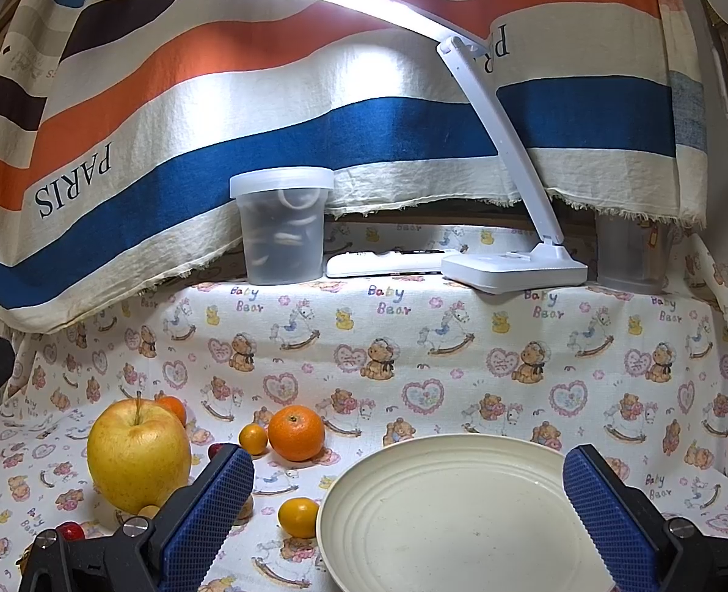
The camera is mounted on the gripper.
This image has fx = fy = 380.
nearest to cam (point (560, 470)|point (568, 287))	Point (560, 470)
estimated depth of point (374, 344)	32 cm
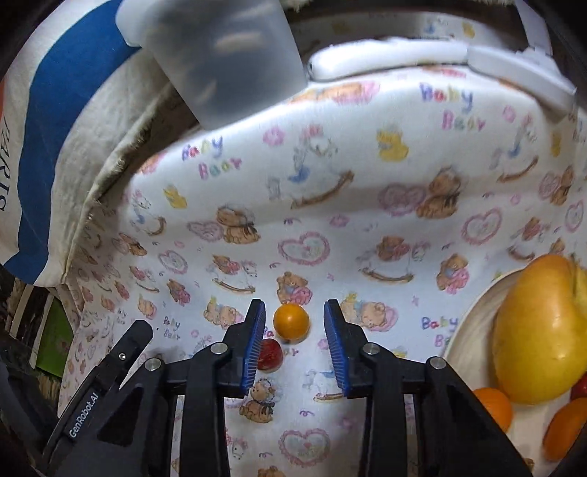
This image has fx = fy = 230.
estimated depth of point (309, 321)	17 cm
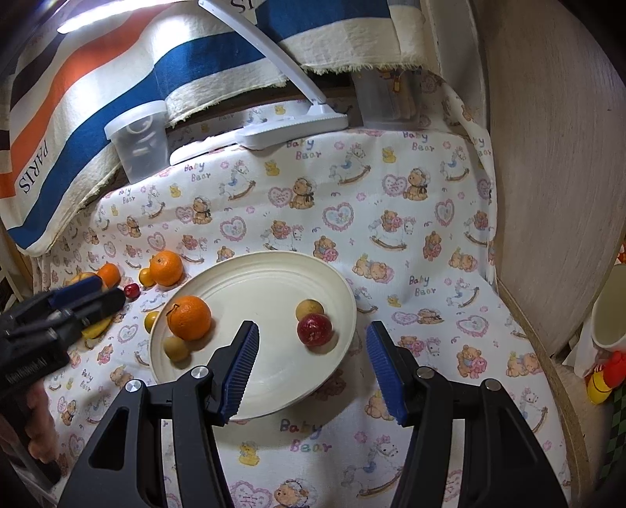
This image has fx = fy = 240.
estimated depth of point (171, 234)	30 cm
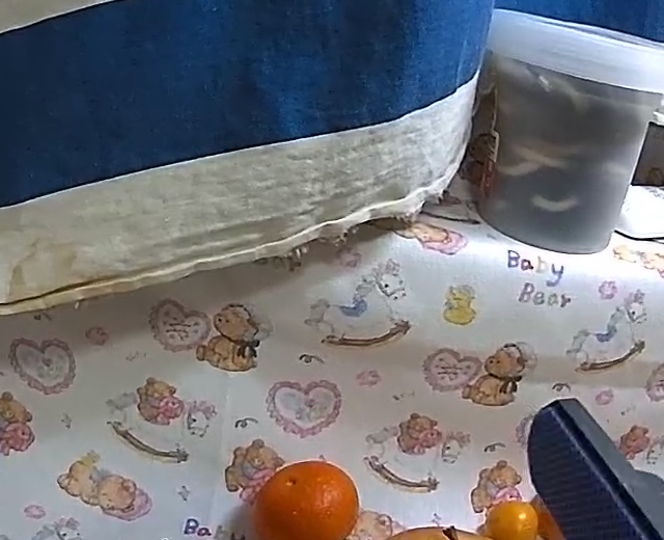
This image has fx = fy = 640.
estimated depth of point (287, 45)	22 cm
